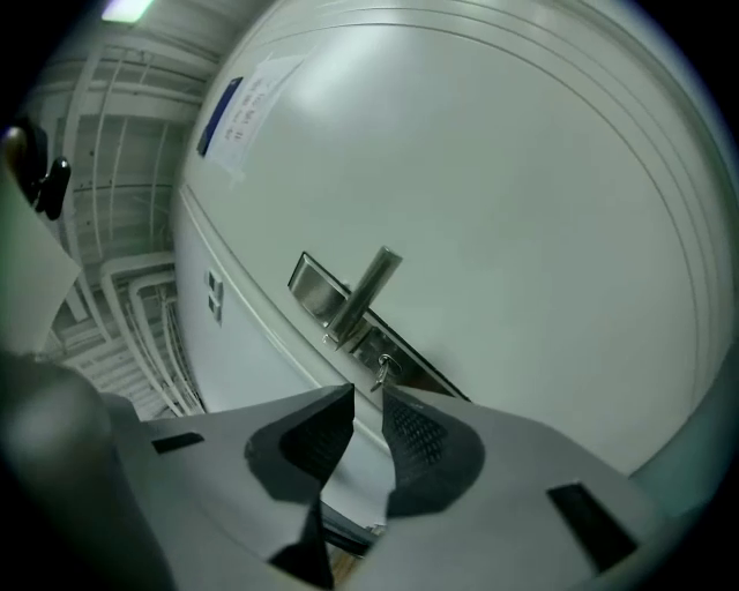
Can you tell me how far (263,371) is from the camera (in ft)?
1.524

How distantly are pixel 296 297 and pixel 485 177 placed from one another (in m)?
0.301

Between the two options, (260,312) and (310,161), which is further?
(260,312)

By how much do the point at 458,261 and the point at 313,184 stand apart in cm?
22.2

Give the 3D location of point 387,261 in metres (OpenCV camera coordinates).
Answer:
(0.015, -0.030, 0.141)

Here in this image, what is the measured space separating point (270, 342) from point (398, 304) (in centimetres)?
34.6

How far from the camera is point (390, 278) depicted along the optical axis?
0.210m

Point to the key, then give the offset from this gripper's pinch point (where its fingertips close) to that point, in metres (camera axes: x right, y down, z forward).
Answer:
[382,369], offset (0.026, 0.048, 0.129)

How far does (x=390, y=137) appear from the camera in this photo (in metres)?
0.167

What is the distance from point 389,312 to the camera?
221 millimetres

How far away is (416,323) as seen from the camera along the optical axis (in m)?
0.211

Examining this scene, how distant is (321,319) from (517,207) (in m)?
0.287

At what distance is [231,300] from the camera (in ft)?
1.465

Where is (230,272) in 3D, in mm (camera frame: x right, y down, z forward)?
(-357, -66, 379)

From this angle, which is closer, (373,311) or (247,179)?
(373,311)

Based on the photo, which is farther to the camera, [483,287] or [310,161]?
[310,161]

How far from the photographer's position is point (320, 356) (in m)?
0.305

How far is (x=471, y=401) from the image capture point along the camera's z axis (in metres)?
0.202
